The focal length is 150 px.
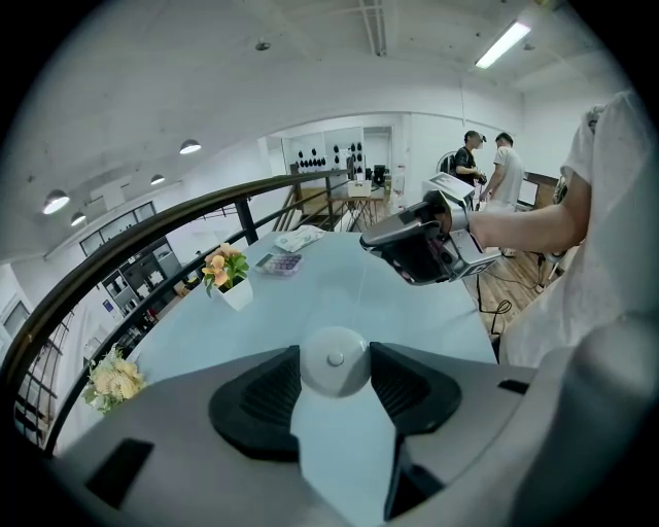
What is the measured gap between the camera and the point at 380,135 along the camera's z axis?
12.191ft

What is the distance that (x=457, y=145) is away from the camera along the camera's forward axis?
1958mm

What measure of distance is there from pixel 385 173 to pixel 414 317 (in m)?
5.367

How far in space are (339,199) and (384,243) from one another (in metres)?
1.553

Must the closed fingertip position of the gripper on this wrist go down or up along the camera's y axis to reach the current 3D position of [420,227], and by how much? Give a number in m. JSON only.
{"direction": "up", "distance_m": 0.105}

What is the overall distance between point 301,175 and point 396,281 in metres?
1.176

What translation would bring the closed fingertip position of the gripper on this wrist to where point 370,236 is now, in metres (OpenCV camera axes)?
(0.044, -0.095, 0.097)

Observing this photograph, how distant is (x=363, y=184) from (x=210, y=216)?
16.964 ft

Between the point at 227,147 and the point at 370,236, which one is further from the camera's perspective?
the point at 227,147

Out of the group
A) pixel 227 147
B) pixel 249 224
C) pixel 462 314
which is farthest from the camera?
pixel 227 147

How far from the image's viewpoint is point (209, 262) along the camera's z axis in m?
0.281

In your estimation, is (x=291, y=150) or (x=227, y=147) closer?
(x=227, y=147)

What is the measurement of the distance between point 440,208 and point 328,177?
1.943 meters

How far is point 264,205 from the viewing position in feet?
9.311

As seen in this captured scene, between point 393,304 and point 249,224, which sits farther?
point 249,224

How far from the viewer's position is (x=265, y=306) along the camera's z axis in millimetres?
344

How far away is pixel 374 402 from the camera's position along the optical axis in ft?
0.557

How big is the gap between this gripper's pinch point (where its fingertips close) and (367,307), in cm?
22.2

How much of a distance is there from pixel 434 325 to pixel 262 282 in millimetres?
434

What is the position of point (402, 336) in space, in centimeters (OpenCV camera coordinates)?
(12.5, 12.5, 25.3)

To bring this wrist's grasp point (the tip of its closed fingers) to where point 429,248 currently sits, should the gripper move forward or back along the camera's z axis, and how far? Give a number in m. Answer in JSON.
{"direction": "forward", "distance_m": 0.100}

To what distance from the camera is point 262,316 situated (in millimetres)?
318

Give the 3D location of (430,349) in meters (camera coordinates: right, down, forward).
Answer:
(0.169, 0.142, 0.222)

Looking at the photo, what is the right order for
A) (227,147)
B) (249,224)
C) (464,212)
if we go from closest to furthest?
(464,212)
(249,224)
(227,147)

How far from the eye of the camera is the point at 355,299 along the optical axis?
1.123 ft

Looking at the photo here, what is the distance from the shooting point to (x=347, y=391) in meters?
0.081

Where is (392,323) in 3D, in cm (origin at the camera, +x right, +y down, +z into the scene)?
(11.6, 11.0, 27.9)
